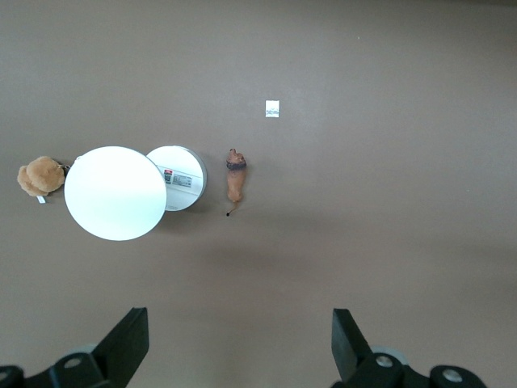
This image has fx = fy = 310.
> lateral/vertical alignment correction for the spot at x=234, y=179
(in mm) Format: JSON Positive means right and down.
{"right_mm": -36, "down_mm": -61}
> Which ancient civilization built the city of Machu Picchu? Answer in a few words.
The Inca
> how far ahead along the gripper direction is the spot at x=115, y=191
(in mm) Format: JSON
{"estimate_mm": 215}
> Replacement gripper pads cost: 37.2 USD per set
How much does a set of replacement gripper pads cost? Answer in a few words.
37.2 USD
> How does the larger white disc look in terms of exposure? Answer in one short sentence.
It looks overexposed, appearing as plain bright white with almost no surface detail.
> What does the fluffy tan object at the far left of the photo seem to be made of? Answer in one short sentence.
It seems to be made of soft, plush fabric.
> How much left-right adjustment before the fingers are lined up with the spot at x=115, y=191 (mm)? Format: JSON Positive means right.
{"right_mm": -165}
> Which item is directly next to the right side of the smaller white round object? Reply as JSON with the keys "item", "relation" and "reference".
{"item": "slender brown animal-like figure", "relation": "next to", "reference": "smaller white round object"}
